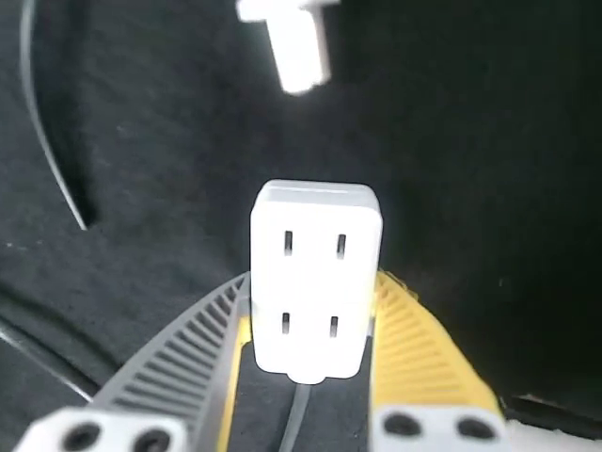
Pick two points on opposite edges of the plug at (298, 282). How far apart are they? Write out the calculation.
Real span: about 3.0 cm
Edge pixels: (251, 282), (373, 282)
Span in the image = 373 - 251 = 122 px
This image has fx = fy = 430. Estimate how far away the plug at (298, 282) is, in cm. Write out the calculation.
Distance from the camera = focal length * real span / span in the image = 430 * 3.0 / 122 = 10.6 cm
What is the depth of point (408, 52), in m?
0.10
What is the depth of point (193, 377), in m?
0.09
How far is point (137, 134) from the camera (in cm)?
11.5
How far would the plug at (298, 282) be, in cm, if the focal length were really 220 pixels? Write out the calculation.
Distance from the camera = focal length * real span / span in the image = 220 * 3.0 / 122 = 5.4 cm
